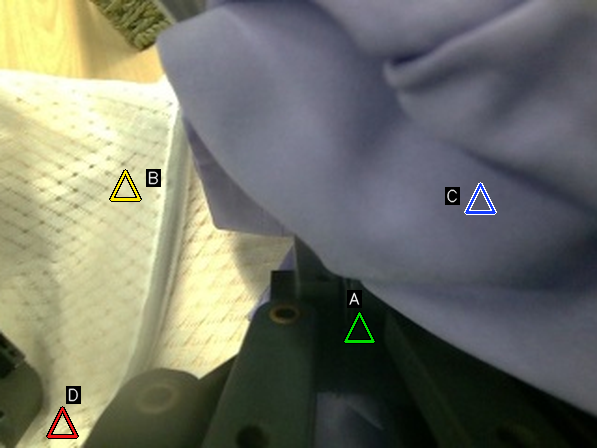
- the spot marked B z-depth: 6.3 in
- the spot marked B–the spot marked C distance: 5.5 in
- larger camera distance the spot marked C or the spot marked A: the spot marked A
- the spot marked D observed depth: 5.0 in
